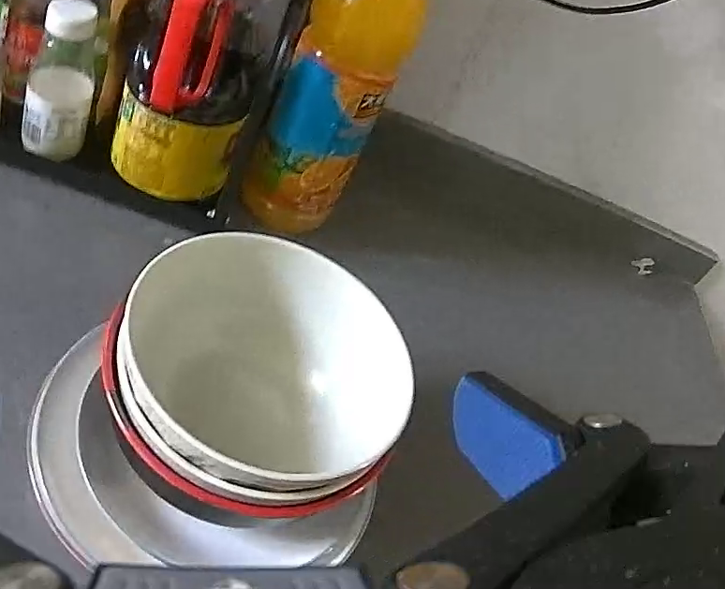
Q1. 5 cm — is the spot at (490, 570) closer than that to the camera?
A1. no

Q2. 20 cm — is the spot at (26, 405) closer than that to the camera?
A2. no

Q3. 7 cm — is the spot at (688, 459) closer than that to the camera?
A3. no

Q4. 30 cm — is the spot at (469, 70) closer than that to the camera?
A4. no

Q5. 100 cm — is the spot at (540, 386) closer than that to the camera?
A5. yes

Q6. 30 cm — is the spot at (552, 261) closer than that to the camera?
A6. no

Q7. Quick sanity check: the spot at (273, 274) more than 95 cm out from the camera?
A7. no

